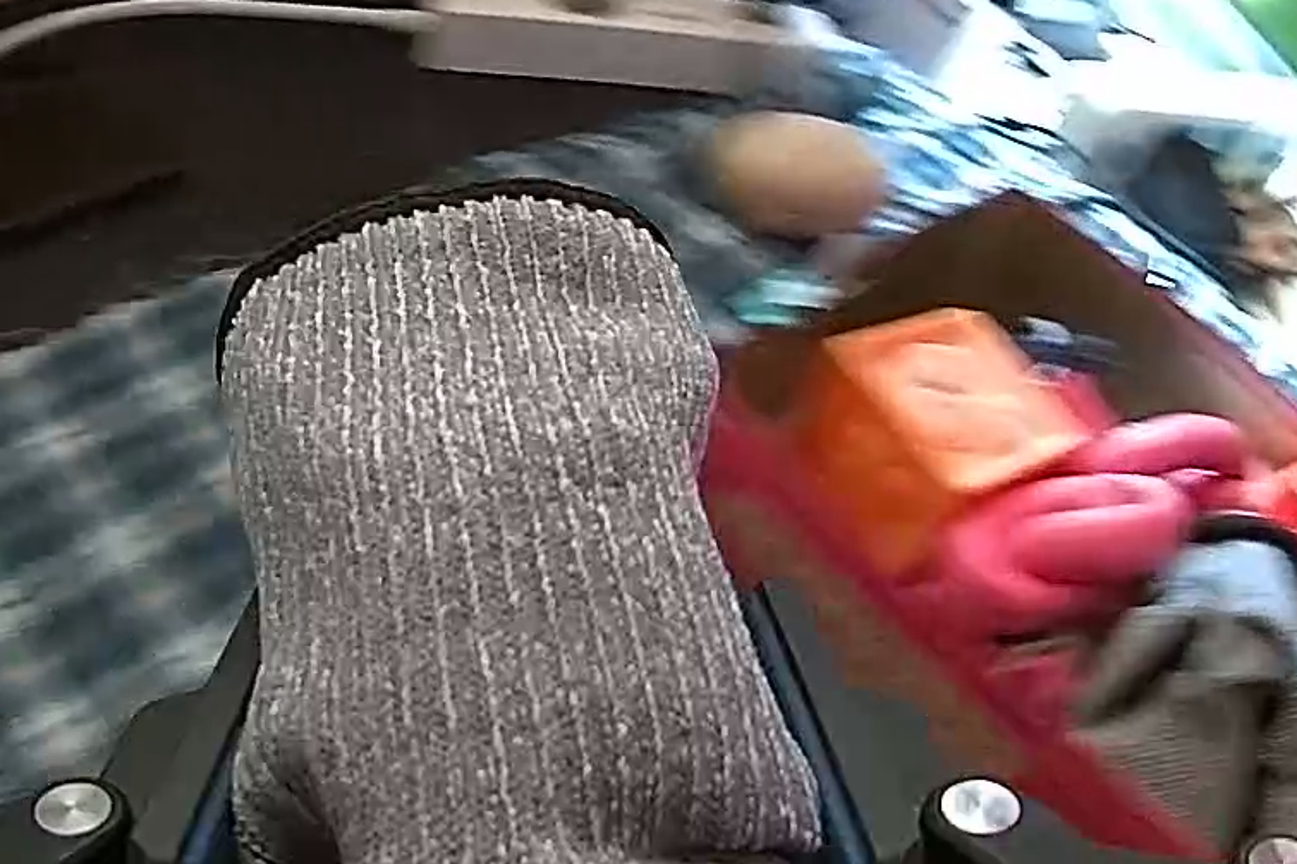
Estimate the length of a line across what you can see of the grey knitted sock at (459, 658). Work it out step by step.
Physical size ≈ 4.3 cm
Opposite edges: (256, 661), (756, 656)
Size in the image = sqrt((756 - 256)^2 + (661 - 656)^2) = 500 px
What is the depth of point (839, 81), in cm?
46.3
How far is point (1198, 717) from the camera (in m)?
0.18
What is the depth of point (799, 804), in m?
0.08
